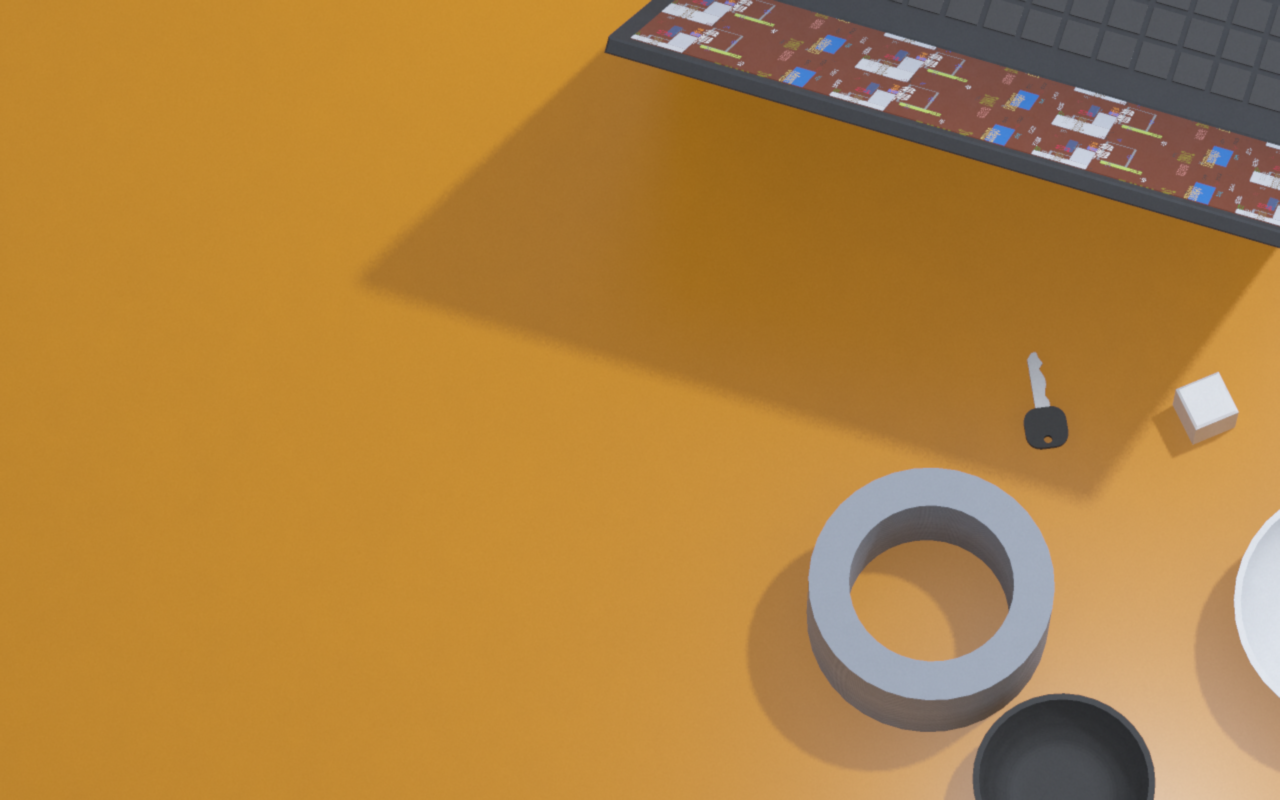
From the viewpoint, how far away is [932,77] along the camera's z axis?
274.8 centimetres

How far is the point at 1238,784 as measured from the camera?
2708 mm

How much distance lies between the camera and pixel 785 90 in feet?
8.672

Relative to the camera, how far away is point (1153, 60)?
111.24 inches

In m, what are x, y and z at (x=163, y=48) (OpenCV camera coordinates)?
(-0.231, -0.171, 2.846)

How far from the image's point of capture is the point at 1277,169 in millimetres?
2745

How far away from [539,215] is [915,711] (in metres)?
0.315

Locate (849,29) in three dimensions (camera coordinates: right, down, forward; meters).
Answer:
(0.100, -0.178, 2.809)

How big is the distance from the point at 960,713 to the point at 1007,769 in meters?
0.035

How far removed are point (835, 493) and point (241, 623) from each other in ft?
0.937

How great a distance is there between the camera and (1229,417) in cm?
275.3

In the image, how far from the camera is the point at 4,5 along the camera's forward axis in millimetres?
2855

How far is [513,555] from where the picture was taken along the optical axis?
2.751 meters

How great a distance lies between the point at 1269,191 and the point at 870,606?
0.269 meters

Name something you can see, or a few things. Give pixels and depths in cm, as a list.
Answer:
- cube (1205, 408): 275.1 cm
